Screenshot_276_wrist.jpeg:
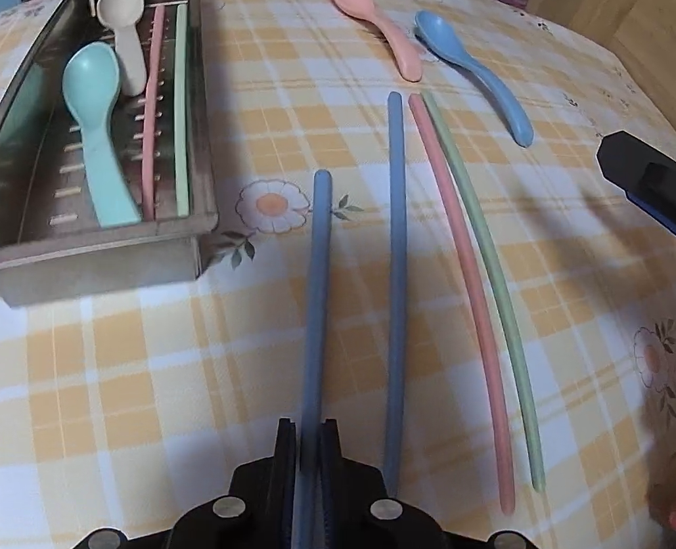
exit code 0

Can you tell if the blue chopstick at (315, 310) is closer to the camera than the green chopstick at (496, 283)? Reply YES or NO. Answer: YES
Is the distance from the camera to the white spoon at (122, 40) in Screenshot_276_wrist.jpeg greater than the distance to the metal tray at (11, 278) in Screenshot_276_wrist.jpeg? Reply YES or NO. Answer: YES
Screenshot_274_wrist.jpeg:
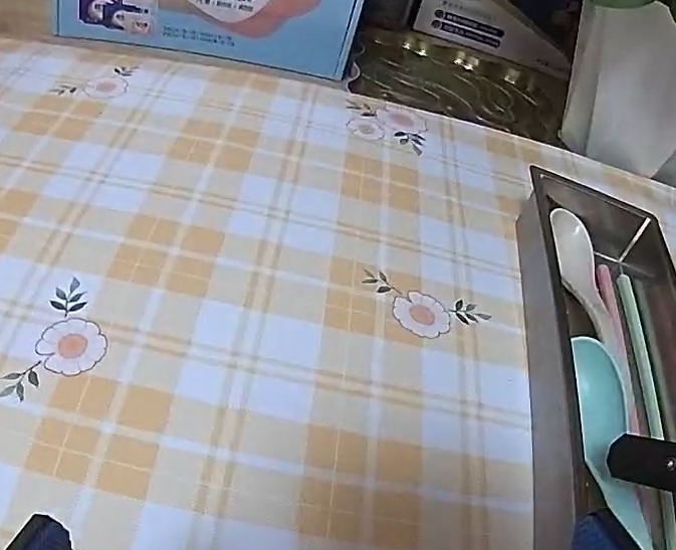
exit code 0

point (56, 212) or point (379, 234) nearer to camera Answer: point (56, 212)
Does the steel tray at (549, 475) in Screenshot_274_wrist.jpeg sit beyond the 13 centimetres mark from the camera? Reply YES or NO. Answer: YES
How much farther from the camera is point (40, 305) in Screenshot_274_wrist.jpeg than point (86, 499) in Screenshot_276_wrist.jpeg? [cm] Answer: 15.9 centimetres
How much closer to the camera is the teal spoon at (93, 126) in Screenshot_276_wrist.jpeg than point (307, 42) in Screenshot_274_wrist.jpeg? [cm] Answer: 35.8 centimetres
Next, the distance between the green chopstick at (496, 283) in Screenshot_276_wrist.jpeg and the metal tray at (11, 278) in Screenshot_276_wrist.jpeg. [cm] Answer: 19.4 centimetres
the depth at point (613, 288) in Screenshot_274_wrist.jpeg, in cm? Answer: 36.6 centimetres
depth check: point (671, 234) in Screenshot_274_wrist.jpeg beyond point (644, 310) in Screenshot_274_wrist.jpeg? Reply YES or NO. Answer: YES
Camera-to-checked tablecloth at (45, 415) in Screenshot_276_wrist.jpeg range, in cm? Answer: 10.6 centimetres
